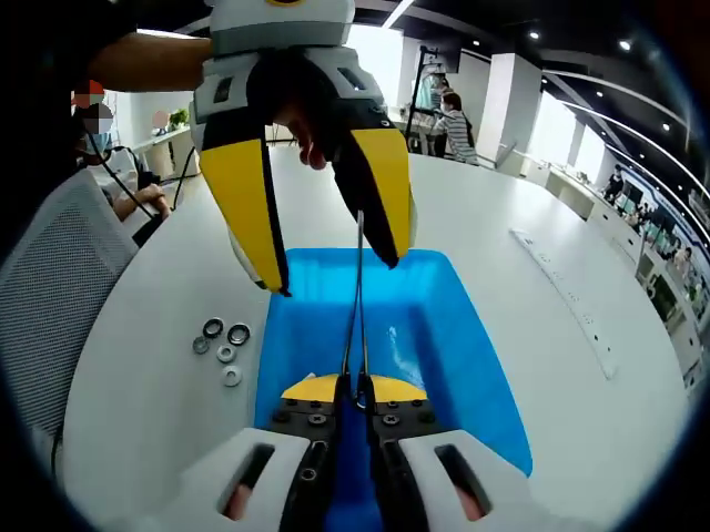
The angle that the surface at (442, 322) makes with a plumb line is 9 degrees.
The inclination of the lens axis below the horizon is 40 degrees.
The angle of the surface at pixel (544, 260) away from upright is 90 degrees.
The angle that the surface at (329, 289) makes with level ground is 83 degrees.
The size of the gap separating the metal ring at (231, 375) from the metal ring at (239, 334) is 0.8 in.
